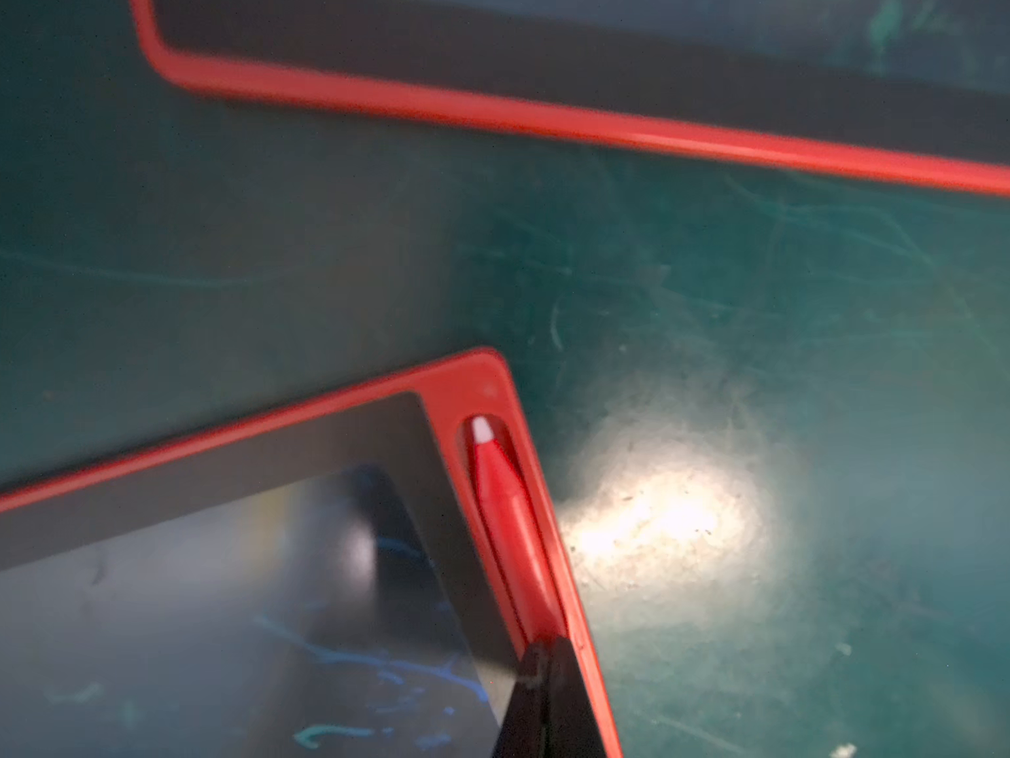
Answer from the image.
> So how long's the red stylus (inches)? Number only.
1.8
> Measure the straight-line distance from the tablet at pixel (998, 82) to the red stylus at pixel (505, 508). (Unit: inches) Number only.
4.0
> Estimate the distance between the camera and the tablet at pixel (998, 82). (Unit: inches) Number only.
2.6
> Find the depth of the red stylus. (Unit: inches) Number only.
3.2
